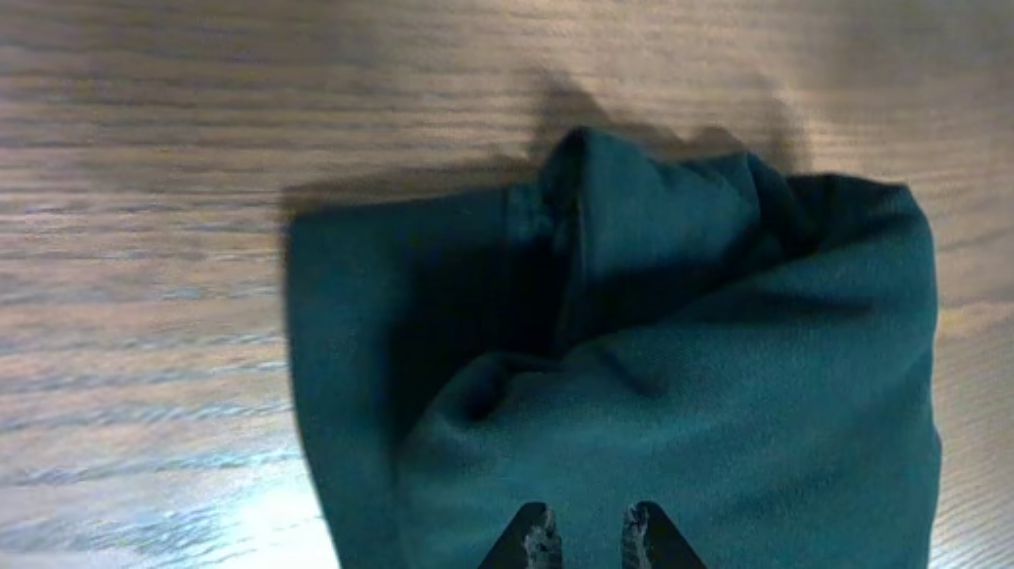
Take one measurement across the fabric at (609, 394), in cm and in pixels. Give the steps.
Physical size ≈ 20.3 cm
Opposite edges: (296, 397), (929, 392)
Size in pixels = sqrt((929 - 296)^2 + (397 - 392)^2) = 633 px
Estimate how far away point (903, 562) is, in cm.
22.1
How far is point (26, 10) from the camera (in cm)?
15.9
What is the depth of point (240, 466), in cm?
18.3
